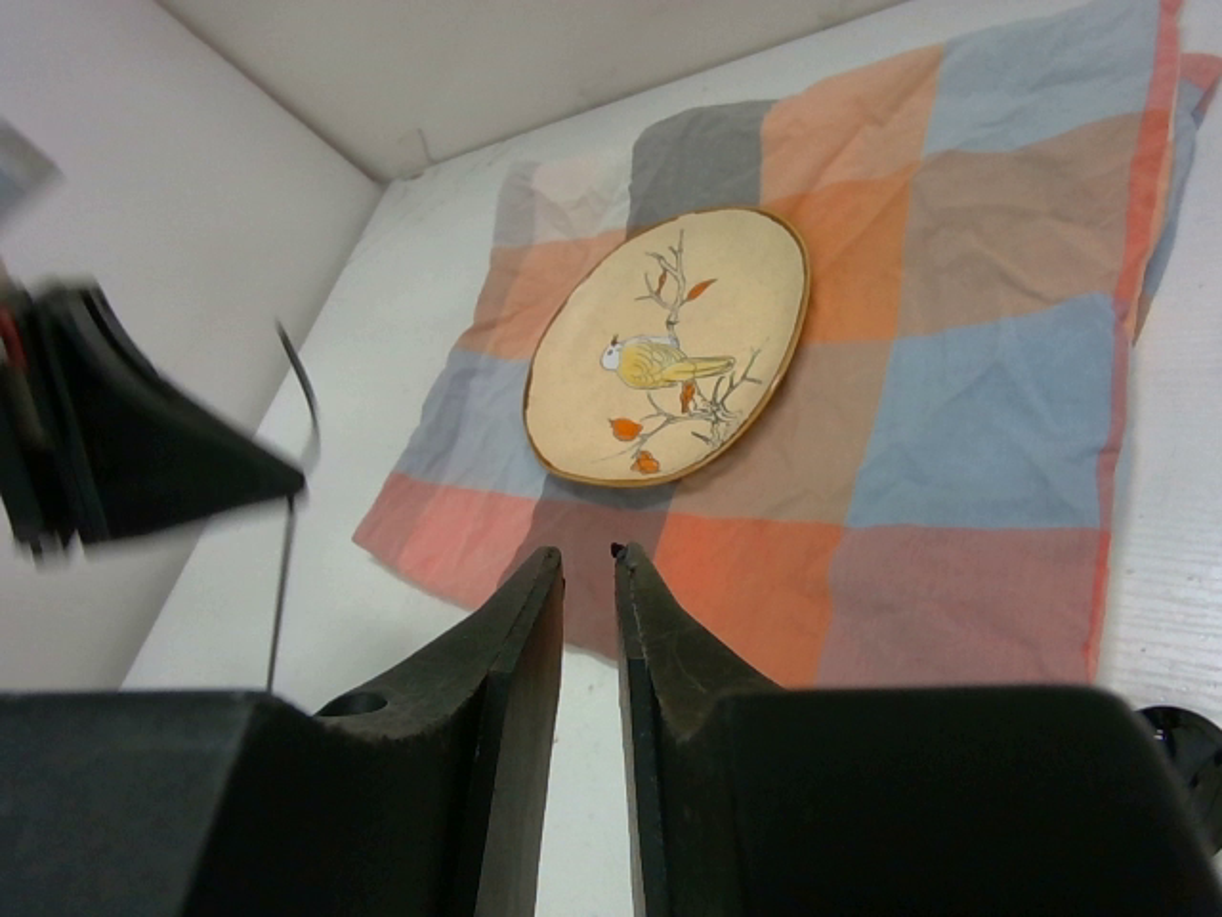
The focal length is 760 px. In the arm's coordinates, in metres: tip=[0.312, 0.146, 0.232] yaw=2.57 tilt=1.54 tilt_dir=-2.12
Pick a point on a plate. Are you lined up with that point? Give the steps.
Plate: pixel (663, 354)
Spot straight below the gripper: (902, 780)
Gap right in the picture ≈ -0.080 m
Gap up in the picture ≈ 0.259 m
Picture right, in the arm's axes = (cos(yaw), sin(yaw)) = (cos(2.57), sin(2.57)) = (-0.841, 0.541)
Picture up, in the arm's axes = (-sin(yaw), cos(yaw)) = (-0.541, -0.841)
Move = gap right × picture right + gap up × picture up = -0.080 × (-0.841, 0.541) + 0.259 × (-0.541, -0.841) = (-0.073, -0.261) m
Target = tip + move = (0.312, 0.146) + (-0.073, -0.261) = (0.239, -0.115) m
Length of the move = √((-0.073)² + (-0.261)²) = 0.271 m
Lined up (within 0.02 m)? 0.271 ≥ 0.02, so no
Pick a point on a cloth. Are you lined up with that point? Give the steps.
Cloth: pixel (905, 524)
Spot straight below the gripper: (902, 780)
Gap right in the picture ≈ 0.027 m
Gap up in the picture ≈ 0.097 m
Picture right, in the arm's axes = (cos(yaw), sin(yaw)) = (cos(2.57), sin(2.57)) = (-0.841, 0.541)
Picture up, in the arm's axes = (-sin(yaw), cos(yaw)) = (-0.541, -0.841)
Move = gap right × picture right + gap up × picture up = 0.027 × (-0.841, 0.541) + 0.097 × (-0.541, -0.841) = (-0.075, -0.067) m
Target = tip + move = (0.312, 0.146) + (-0.075, -0.067) = (0.237, 0.079) m
Length of the move = √((-0.075)² + (-0.067)²) = 0.101 m
Lined up (within 0.02 m)? 0.101 ≥ 0.02, so no
